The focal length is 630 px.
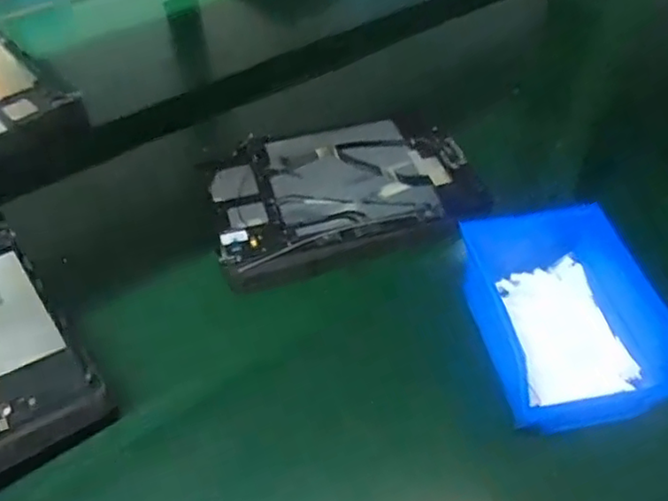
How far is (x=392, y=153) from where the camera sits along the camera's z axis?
1.929ft

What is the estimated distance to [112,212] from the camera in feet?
1.733

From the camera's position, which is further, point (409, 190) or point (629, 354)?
point (409, 190)

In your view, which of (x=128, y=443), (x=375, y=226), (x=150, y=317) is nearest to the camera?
(x=128, y=443)

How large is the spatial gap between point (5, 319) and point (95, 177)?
6.49 inches

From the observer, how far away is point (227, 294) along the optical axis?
485 mm

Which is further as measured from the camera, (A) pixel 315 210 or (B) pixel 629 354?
(A) pixel 315 210

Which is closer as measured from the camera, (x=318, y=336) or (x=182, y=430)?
(x=182, y=430)

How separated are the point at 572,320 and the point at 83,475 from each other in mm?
357

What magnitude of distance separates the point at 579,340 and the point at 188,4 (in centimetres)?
79.8

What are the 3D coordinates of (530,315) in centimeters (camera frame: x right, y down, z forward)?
(14.9, 5.0, 47.8)

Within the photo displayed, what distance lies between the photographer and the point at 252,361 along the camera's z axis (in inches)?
18.46

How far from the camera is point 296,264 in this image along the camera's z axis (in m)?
0.506

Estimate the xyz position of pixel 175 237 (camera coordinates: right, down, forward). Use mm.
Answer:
(-130, -11, 512)

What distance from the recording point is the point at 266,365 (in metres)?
0.470

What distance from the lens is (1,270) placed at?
0.485m

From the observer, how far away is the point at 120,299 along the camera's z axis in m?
0.465

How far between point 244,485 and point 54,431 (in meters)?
0.132

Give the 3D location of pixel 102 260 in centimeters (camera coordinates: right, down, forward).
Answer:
(-18.3, 0.8, 48.9)

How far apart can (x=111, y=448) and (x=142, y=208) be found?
0.674 feet

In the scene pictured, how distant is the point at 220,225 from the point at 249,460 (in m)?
0.194

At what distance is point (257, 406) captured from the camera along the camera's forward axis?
1.508 ft

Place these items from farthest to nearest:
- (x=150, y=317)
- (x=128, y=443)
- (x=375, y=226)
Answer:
(x=375, y=226) → (x=150, y=317) → (x=128, y=443)
